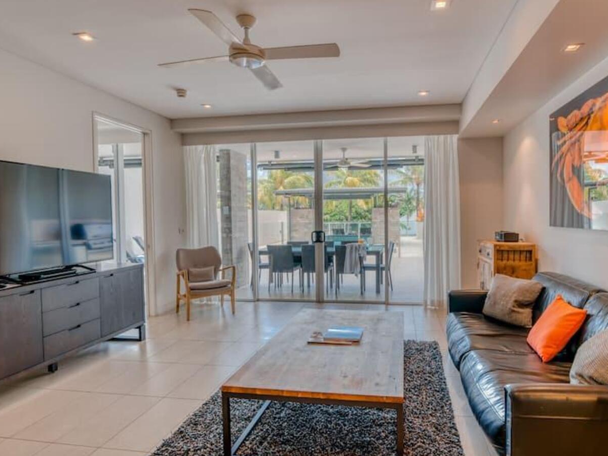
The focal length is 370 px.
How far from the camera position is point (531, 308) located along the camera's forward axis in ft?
9.43

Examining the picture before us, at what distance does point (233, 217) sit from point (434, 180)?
313 cm

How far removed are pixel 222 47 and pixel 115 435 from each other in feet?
9.90

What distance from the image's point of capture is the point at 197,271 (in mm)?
5334

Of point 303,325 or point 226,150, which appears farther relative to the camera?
point 226,150

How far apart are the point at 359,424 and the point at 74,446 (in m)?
1.71

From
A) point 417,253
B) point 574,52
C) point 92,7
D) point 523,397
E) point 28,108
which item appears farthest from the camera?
point 417,253

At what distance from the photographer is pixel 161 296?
551 cm

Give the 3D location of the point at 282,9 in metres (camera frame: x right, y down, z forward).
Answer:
(-0.14, -1.52, 2.63)

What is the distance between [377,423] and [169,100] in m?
4.31

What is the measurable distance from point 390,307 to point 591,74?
3.69m

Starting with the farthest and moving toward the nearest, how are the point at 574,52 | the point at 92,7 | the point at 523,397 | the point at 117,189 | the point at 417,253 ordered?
the point at 117,189 → the point at 417,253 → the point at 92,7 → the point at 574,52 → the point at 523,397

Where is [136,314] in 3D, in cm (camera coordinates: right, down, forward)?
(-178, 94, 425)

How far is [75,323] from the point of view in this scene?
3.51 m

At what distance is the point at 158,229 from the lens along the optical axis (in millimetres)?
5425

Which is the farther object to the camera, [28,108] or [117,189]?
[117,189]

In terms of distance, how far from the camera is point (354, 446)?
213cm

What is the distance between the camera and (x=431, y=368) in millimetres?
3096

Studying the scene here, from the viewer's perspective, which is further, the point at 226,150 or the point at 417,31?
the point at 226,150

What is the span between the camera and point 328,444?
217 centimetres

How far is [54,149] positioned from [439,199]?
4.49 m

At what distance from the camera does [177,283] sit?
17.6 ft

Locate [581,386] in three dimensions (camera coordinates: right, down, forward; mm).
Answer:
(1186, 678, 1484)
